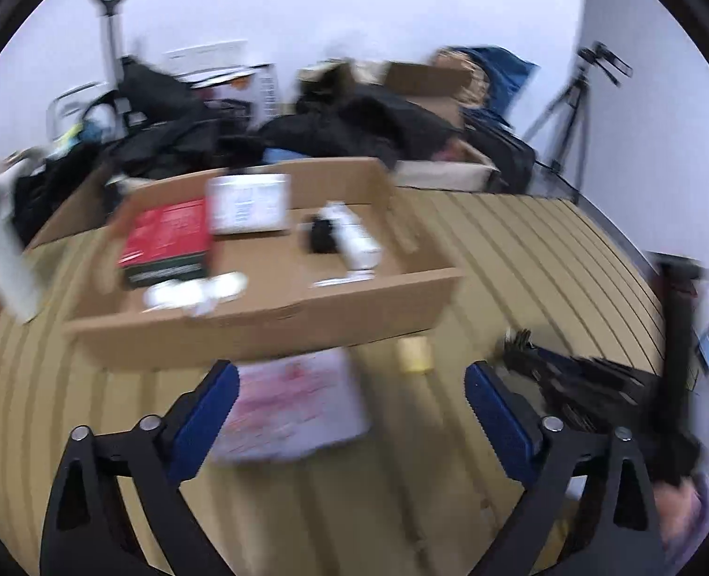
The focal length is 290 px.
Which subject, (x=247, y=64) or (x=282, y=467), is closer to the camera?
(x=282, y=467)

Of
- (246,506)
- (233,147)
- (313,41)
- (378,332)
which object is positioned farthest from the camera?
(313,41)

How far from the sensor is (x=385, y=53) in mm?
652

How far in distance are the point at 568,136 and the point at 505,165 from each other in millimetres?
655

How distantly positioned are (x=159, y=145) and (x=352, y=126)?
0.351 metres

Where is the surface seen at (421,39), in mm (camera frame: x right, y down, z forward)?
(215, -772, 630)

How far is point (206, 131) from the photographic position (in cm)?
38.6

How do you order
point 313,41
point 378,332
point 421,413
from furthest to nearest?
point 313,41, point 378,332, point 421,413

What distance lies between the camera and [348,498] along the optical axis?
0.152 m

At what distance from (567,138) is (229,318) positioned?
1225mm

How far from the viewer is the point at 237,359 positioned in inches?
7.86

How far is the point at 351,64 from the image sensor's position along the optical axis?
1.544 feet

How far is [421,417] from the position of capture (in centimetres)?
19.7

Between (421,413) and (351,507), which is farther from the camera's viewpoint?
(421,413)

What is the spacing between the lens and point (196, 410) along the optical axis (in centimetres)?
7.3

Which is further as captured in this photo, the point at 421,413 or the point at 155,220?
the point at 155,220

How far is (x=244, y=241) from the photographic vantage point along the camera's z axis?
0.986 feet

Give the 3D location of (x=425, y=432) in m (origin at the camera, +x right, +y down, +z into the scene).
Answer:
(0.052, 0.106, 0.189)

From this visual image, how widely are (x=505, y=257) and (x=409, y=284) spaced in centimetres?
22.5

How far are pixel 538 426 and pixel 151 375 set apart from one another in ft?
0.831

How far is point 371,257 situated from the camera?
0.277 m

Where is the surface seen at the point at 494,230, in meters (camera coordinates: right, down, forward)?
(0.204, -0.083, 0.381)

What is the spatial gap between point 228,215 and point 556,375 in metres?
0.318
